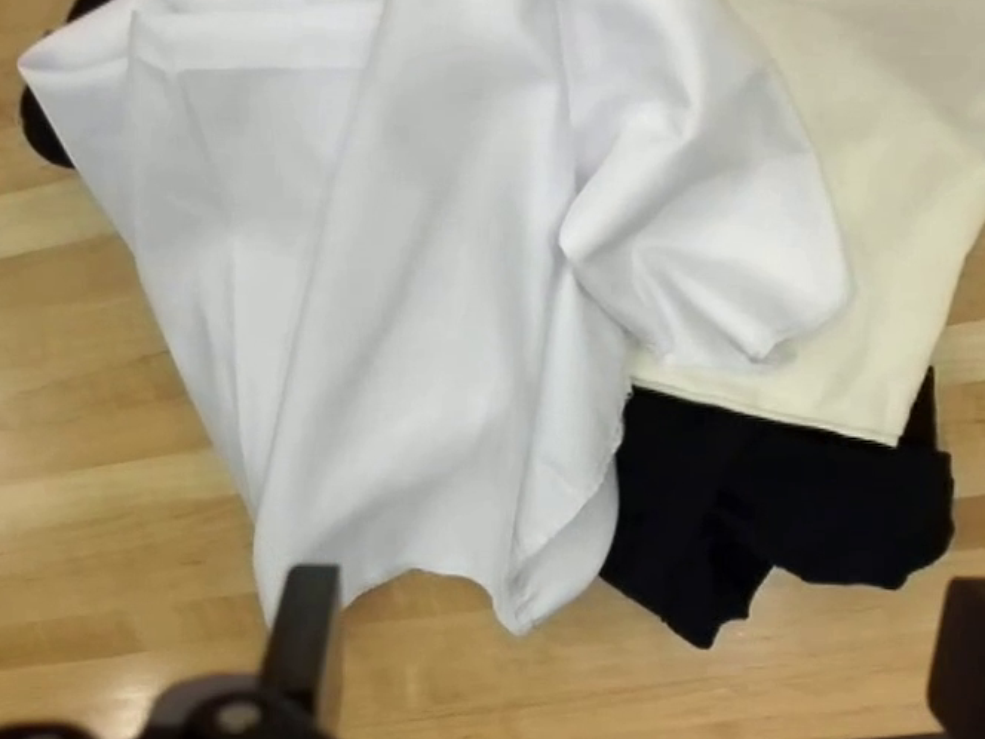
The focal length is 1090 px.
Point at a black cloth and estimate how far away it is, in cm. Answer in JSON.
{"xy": [758, 494], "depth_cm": 43.4}
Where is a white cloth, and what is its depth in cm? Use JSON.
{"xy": [448, 172], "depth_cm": 35.8}
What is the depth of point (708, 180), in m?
0.366
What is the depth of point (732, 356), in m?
0.395
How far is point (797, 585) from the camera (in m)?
0.497
